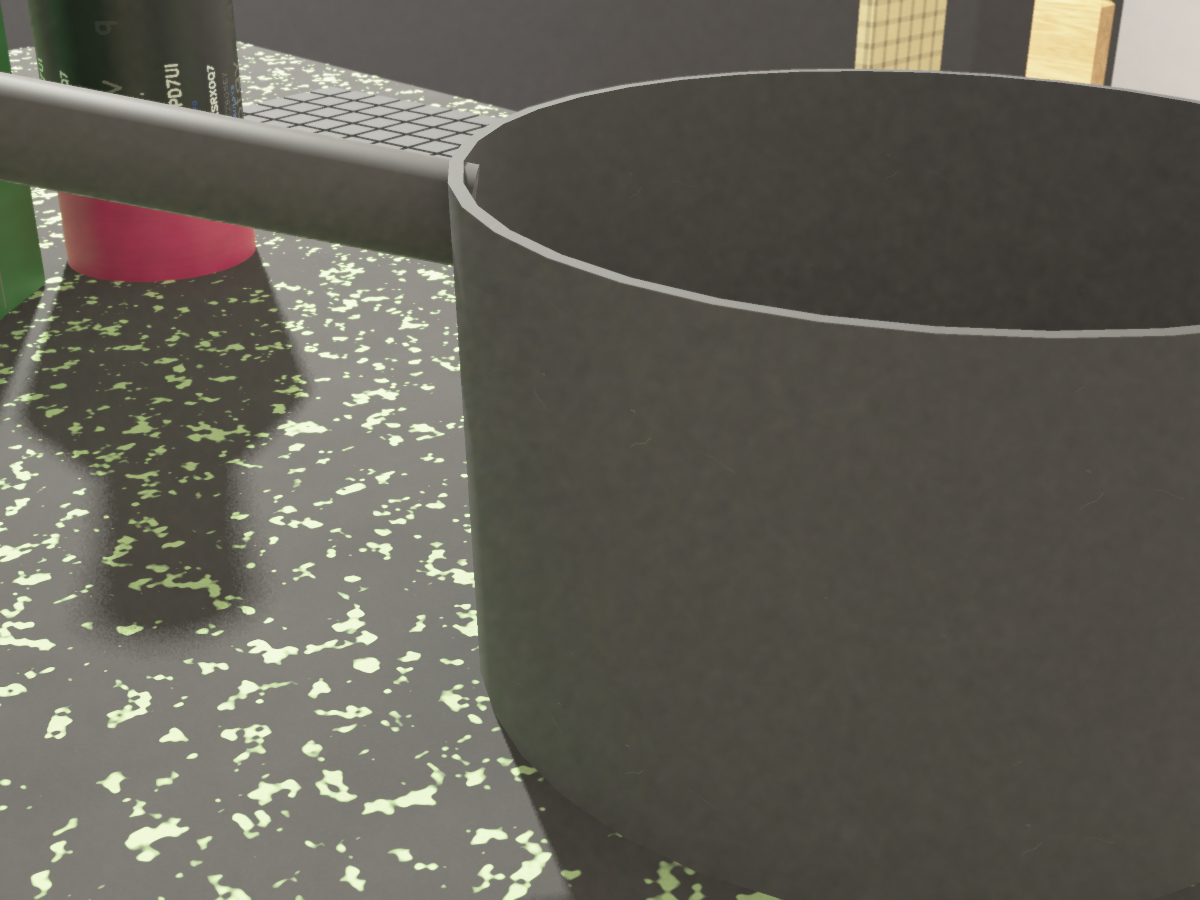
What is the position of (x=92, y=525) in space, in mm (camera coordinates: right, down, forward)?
(-138, 21, 409)

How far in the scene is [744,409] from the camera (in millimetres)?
238

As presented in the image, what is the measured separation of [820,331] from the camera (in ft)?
0.745

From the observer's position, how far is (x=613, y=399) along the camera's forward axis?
253 millimetres

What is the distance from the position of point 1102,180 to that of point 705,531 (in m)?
0.195

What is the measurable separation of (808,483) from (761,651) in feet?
0.113

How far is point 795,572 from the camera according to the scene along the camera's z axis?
9.72 inches

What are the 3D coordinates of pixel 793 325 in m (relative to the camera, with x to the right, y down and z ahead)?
(0.029, -0.019, 0.228)

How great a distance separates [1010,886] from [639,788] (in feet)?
0.228

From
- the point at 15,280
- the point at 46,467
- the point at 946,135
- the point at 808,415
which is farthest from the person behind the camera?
the point at 15,280

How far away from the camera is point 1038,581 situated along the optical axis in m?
0.240

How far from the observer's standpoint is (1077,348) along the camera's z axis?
221 millimetres

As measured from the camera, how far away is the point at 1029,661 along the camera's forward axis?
247 mm

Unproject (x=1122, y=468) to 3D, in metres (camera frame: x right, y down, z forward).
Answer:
(0.081, 0.003, 0.231)

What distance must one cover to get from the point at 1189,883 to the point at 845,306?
0.193 m

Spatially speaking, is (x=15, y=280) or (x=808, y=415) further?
(x=15, y=280)

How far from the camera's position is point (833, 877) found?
0.894 feet

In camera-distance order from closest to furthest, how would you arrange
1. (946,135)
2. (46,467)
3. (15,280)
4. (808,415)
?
1. (808,415)
2. (946,135)
3. (46,467)
4. (15,280)

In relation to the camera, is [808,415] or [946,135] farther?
[946,135]

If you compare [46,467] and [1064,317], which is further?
[46,467]

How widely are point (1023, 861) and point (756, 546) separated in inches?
3.06

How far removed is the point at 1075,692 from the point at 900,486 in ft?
0.164

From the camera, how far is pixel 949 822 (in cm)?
26.2
